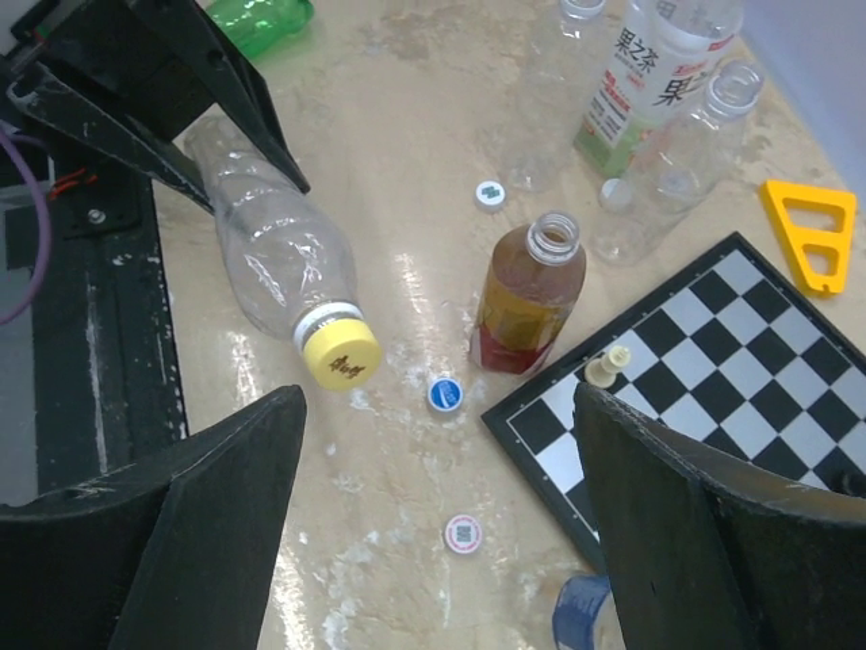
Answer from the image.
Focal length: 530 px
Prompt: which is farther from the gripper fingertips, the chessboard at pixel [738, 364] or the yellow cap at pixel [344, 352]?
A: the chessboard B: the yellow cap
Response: A

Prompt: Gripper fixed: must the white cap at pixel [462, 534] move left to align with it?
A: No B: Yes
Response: B

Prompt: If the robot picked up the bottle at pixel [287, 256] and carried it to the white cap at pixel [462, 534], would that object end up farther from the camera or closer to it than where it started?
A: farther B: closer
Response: A

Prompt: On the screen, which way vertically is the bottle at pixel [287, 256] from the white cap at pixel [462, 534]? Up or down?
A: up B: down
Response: A

